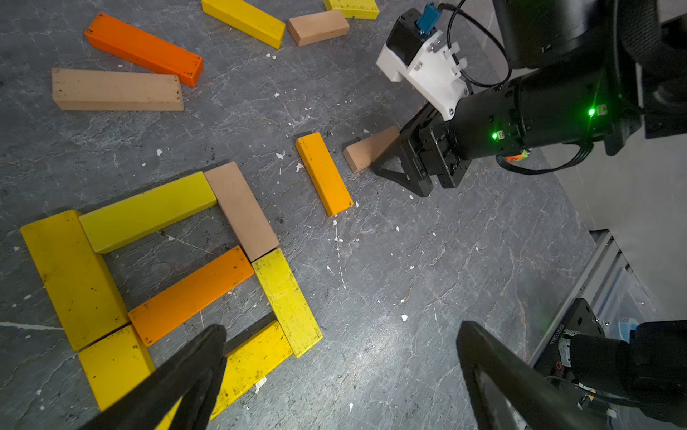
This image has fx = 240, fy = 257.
* **the tan block @ <367, 148> distance from fingertips:** 24.2 cm
* **lateral correction for the tan bar @ <242, 210>:** 9.3 cm left
* **lateral gap from the jaws to the orange-yellow block @ <324, 173>:** 1.9 cm left
* **the orange-yellow block @ <324, 173> offset from the fingertips along pointing direction:** 19.2 cm
* **the tan bar @ <242, 210> camera distance:** 22.4 cm
